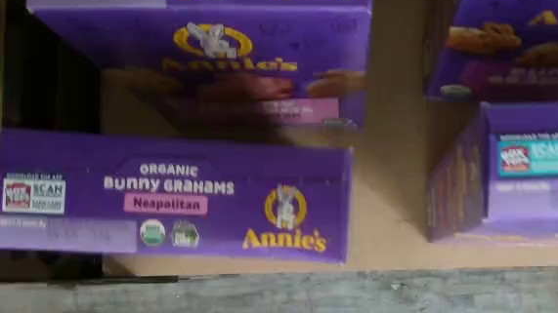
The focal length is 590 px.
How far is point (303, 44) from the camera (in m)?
0.26
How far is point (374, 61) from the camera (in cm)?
43.6
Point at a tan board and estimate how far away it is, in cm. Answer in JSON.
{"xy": [408, 131], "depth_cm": 42.5}
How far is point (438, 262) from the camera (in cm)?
41.7
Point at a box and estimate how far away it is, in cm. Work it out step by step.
Location: (213, 50)
Edges: (83, 52), (366, 52)
Apparent size = 366 - 83 = 283 px
Physical size ≈ 13.2 cm
Depth = focal length × physical size / apparent size = 590 × 13.2 / 283 = 27.5 cm
